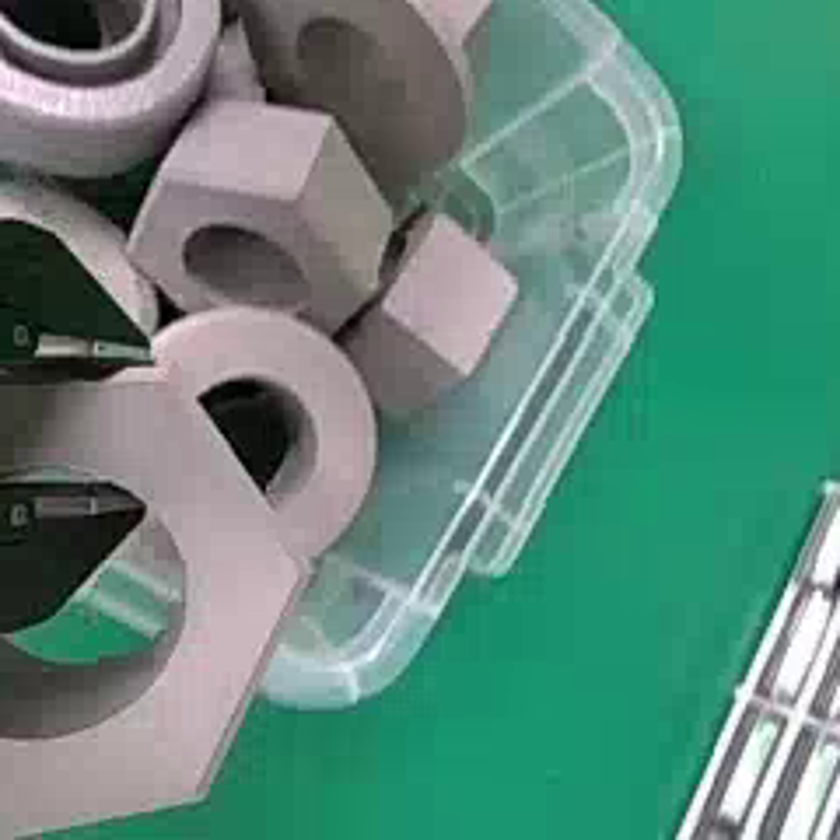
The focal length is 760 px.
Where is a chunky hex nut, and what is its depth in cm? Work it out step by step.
Location: (253, 166)
Edge pixels: (148, 195), (386, 231)
Size in pixels = √((386 - 148)² + (231 - 195)²) = 241 px
True size ≈ 8.9 cm
Distance = focal length · true size / size in pixels = 760 · 8.9 / 241 = 28.1 cm
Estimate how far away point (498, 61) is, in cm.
33.0
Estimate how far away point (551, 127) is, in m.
0.345
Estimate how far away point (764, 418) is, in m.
0.524
